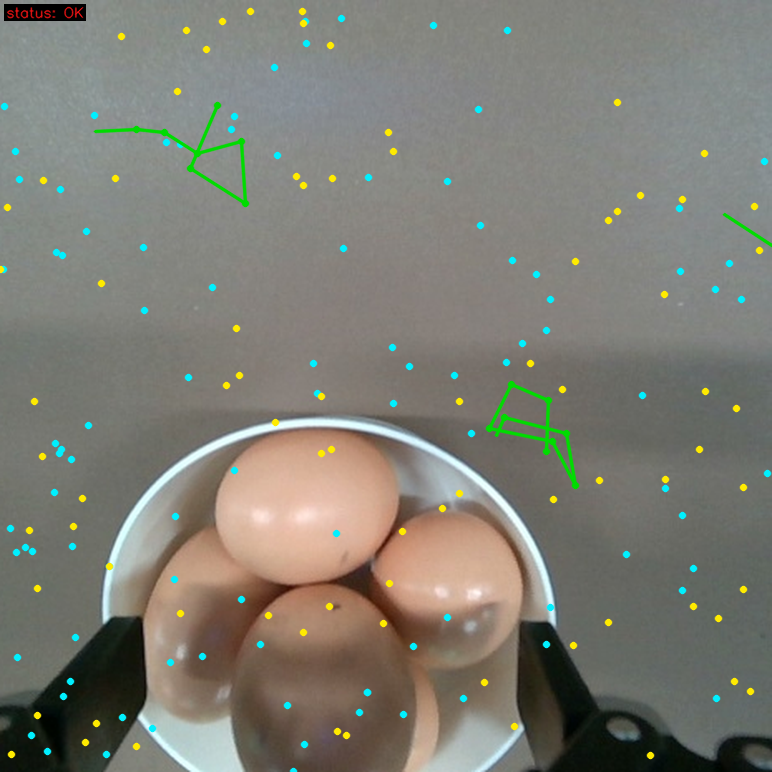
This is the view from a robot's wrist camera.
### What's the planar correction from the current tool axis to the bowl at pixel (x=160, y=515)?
Left by 4.8 centimetres / up by 2.8 centimetres

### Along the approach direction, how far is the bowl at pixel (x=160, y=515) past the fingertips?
Approx. 1.3 centimetres

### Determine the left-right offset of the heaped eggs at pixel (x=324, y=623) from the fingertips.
Left by 0.2 centimetres

